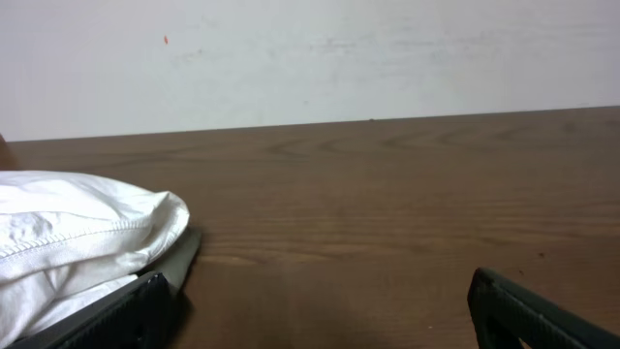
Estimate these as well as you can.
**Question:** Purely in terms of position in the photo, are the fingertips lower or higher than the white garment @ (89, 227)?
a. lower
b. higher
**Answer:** a

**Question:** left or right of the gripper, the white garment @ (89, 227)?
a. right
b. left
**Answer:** b

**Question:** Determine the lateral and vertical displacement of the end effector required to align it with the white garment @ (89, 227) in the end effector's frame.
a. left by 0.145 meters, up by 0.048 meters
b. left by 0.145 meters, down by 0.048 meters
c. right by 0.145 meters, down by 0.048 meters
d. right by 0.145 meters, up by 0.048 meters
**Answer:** b

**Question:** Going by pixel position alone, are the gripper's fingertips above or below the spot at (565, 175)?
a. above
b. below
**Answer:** b

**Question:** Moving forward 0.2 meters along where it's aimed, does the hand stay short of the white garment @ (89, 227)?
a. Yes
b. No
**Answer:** b

